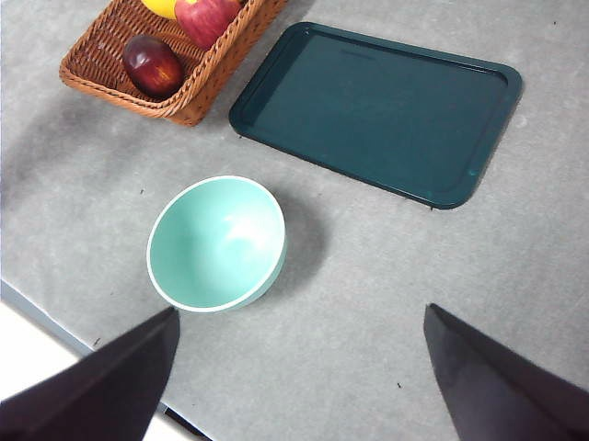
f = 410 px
The true length of the dark green tray located at (x=378, y=110), not its pixel size, is 271 millimeters.
